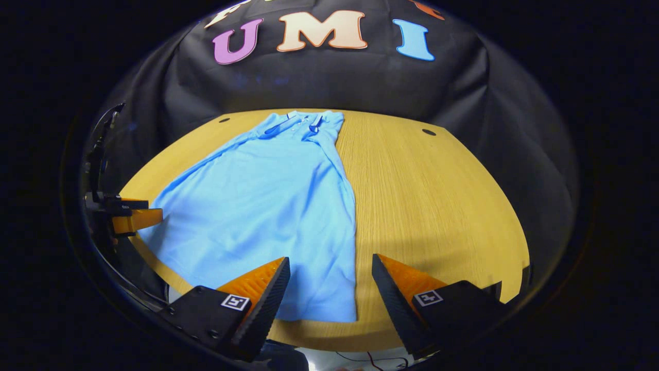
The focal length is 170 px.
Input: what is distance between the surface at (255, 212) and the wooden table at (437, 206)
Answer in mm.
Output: 280 millimeters.
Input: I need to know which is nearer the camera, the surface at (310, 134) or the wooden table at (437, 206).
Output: The wooden table at (437, 206).
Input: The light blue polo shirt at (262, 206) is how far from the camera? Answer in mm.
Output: 216 millimeters.
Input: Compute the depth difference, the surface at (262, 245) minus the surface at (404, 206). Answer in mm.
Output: -52 millimeters.
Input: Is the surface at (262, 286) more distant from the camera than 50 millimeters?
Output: Yes.
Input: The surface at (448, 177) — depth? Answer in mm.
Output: 287 millimeters.
